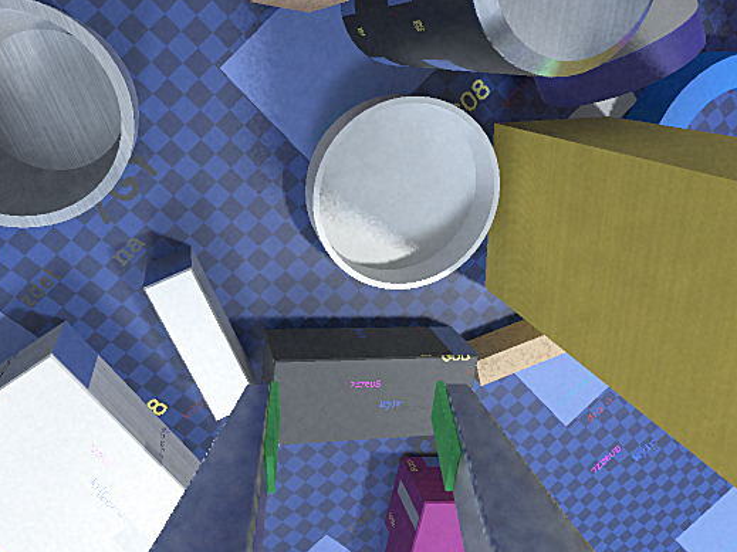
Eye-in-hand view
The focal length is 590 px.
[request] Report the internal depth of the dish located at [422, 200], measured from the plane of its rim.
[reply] approx. 19 millimetres
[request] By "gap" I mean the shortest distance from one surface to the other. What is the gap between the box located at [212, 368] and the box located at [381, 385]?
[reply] approx. 5 millimetres
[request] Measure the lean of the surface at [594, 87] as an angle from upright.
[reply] approx. 38 degrees
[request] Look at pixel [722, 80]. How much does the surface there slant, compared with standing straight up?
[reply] approx. 90 degrees
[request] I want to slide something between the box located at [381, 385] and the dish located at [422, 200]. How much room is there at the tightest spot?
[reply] approx. 30 millimetres
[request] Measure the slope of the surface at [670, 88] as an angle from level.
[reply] approx. 90 degrees
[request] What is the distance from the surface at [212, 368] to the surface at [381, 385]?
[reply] approx. 81 millimetres
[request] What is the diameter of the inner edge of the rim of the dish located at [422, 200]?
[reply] approx. 85 millimetres
